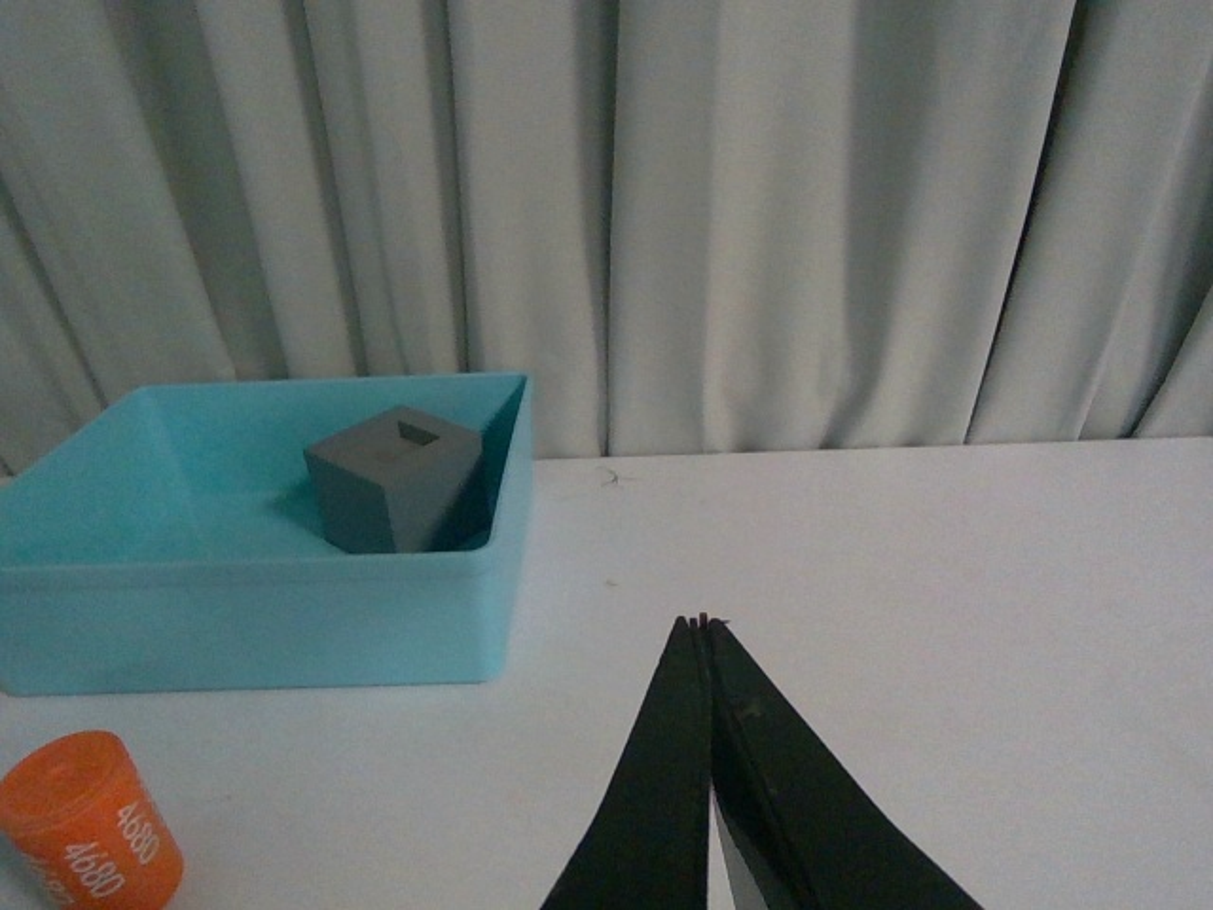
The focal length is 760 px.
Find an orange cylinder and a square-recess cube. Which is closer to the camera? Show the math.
Orange cylinder: at (82, 819), depth ≈ 29.6 cm
Square-recess cube: at (398, 484), depth ≈ 49.4 cm
Compare the depths: 29.6 < 49.4
Closer: orange cylinder
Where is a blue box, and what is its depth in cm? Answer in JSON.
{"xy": [196, 531], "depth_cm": 59.9}
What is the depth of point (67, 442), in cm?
52.0
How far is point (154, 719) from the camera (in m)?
0.436
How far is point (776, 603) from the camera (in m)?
0.509
